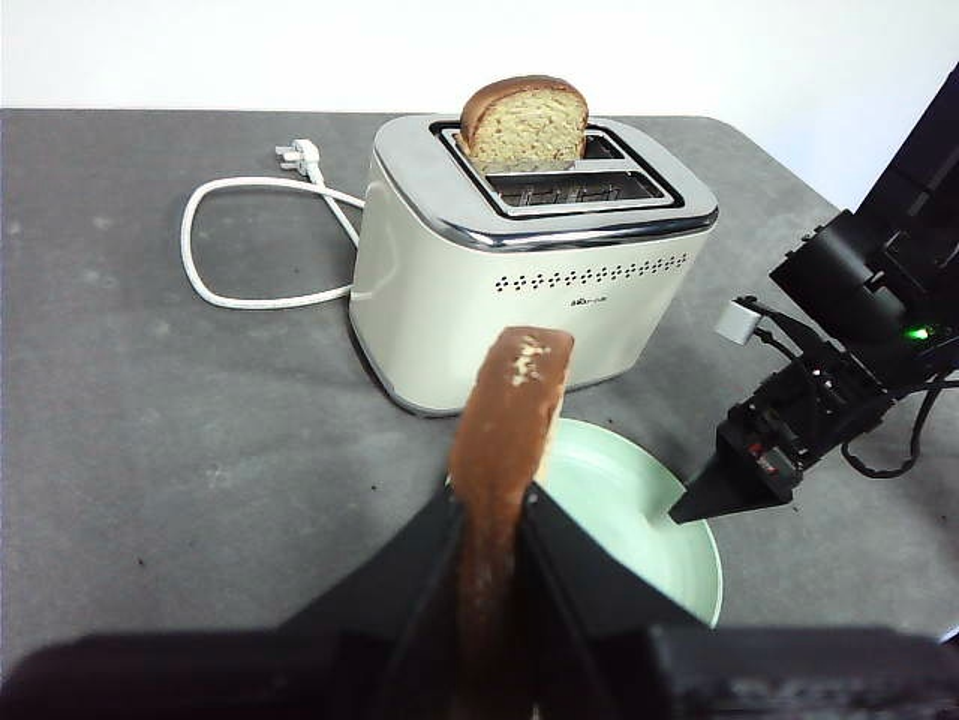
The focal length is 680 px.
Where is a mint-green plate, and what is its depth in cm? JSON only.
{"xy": [618, 491], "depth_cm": 51.1}
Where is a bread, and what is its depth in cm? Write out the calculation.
Pixel: (520, 119)
Edge pixels: (523, 77), (523, 159)
Size in the image = 159 - 77 = 82 px
Physical size ≈ 5.6 cm
Depth = focal length · physical size / size in the image = 680 · 5.6 / 82 = 46.4 cm
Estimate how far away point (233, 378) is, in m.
0.51
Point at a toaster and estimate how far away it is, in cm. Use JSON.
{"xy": [585, 246], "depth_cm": 44.0}
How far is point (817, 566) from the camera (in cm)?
52.8
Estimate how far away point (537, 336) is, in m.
0.13
